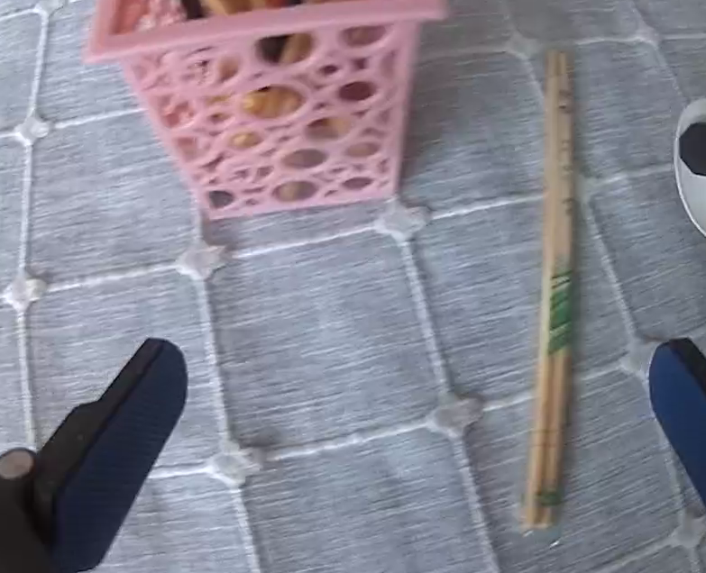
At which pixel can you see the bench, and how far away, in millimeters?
(351,343), 181 millimeters

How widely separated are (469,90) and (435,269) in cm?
7.7

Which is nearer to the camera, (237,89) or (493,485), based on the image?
(237,89)

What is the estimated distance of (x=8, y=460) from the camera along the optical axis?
0.073 metres

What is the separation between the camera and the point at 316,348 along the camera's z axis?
0.591 ft

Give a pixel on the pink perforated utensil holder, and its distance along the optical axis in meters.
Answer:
(279, 91), 0.128 meters

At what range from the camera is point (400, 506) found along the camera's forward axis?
0.542 ft

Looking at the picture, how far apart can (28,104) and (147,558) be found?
0.183 m

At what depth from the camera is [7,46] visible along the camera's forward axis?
20.8 centimetres

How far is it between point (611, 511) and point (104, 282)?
19.1cm

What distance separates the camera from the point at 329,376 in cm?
17.8

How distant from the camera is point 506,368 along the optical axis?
17.8 centimetres

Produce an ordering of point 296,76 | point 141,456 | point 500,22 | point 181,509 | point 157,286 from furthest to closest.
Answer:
1. point 500,22
2. point 157,286
3. point 181,509
4. point 296,76
5. point 141,456

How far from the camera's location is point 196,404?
0.174 meters

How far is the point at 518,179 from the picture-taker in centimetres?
19.8

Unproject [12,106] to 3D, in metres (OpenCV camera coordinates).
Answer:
(-0.152, -0.070, 0.201)

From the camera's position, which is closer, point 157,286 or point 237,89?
point 237,89

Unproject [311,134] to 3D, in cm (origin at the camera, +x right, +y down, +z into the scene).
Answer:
(-1.2, -4.2, 15.0)
